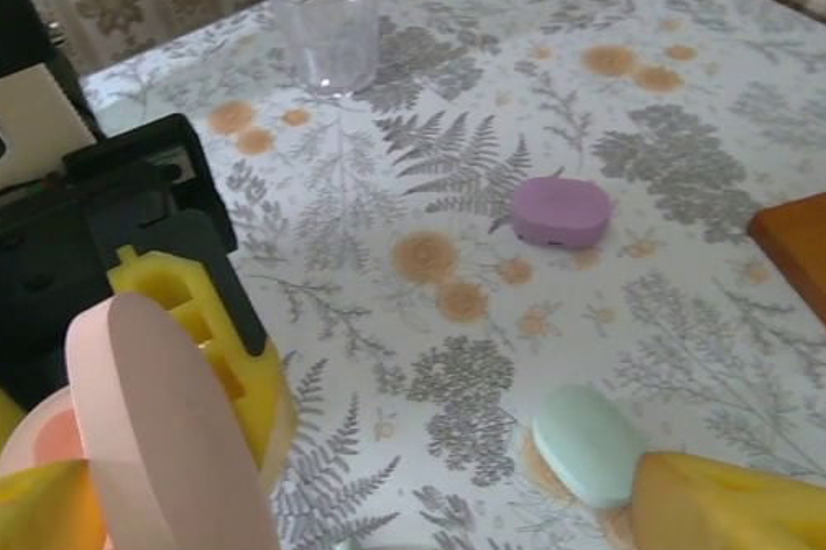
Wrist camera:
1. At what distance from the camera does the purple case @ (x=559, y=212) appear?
~386 mm.
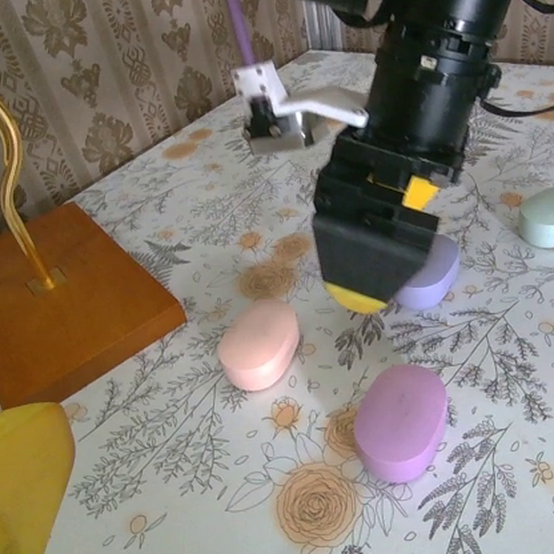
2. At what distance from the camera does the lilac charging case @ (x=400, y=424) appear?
~251 mm.
